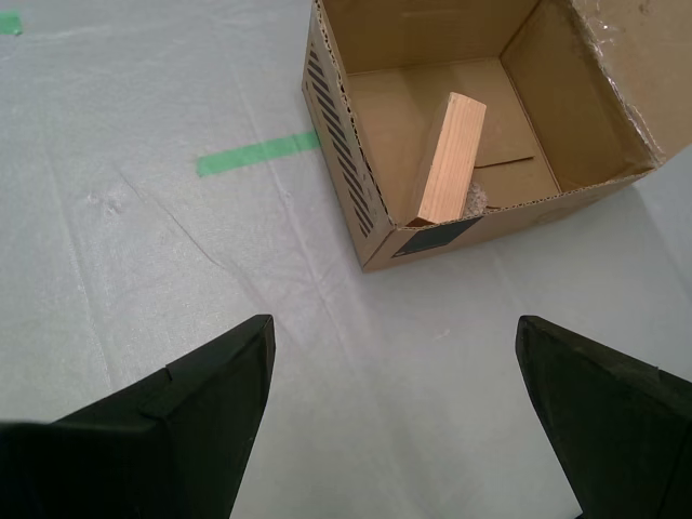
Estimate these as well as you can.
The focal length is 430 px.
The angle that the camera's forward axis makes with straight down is 20°.
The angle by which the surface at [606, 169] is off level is 87°.
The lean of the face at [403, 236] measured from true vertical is 0°.
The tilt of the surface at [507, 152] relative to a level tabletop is 2°.
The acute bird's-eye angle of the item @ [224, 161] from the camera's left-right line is 22°.
